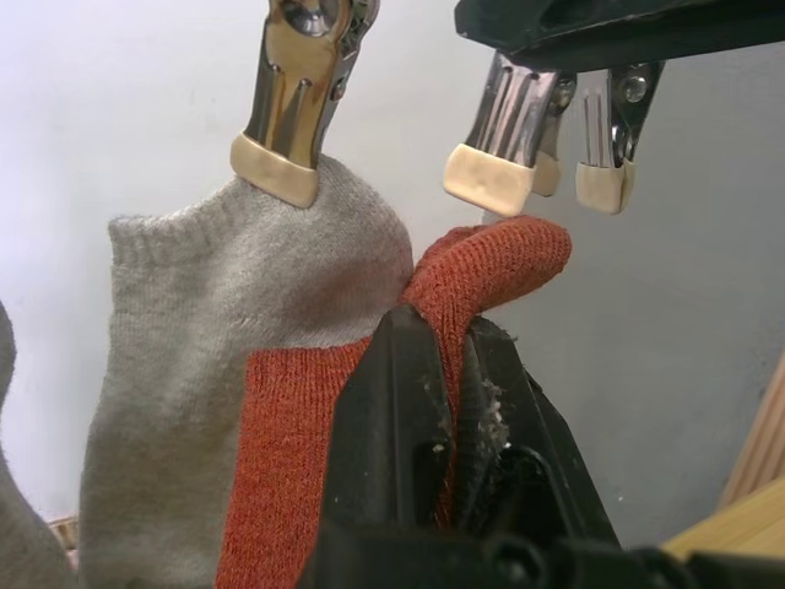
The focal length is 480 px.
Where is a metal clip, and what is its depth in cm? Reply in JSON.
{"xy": [617, 104], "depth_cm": 12.4}
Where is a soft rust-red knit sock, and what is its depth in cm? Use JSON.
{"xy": [478, 269], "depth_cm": 9.0}
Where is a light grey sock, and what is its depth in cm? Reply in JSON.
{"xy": [229, 276], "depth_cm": 10.3}
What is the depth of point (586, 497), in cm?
6.3
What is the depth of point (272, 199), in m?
0.103
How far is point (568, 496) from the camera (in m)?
0.062
